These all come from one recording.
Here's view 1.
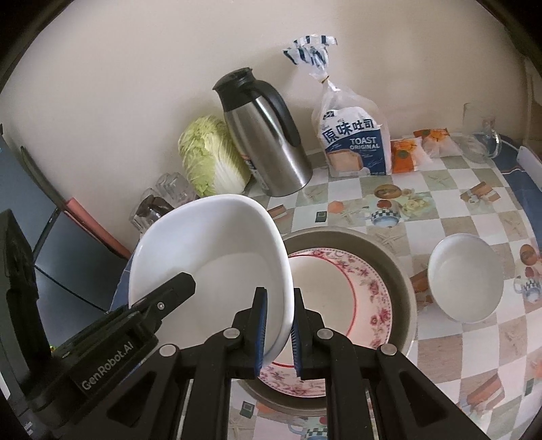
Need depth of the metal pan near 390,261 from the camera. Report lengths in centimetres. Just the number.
21.3

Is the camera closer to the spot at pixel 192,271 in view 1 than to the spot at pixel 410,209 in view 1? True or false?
true

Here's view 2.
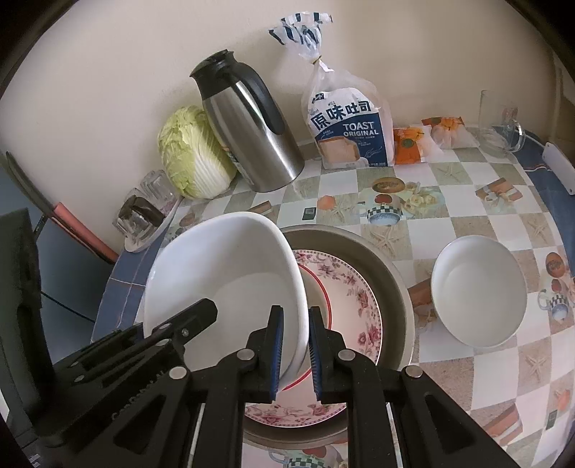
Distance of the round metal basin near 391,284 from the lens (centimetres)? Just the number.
18.4

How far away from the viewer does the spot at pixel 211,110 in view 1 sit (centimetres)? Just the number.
45.2

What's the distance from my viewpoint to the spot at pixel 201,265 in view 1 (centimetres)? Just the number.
16.7

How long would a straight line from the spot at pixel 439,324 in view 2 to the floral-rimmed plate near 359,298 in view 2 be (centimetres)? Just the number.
10.3

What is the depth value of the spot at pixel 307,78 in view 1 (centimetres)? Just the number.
35.3

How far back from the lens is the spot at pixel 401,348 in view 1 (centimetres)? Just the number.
15.3

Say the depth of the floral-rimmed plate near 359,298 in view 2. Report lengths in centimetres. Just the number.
20.0

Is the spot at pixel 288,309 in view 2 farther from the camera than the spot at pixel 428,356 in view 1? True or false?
false

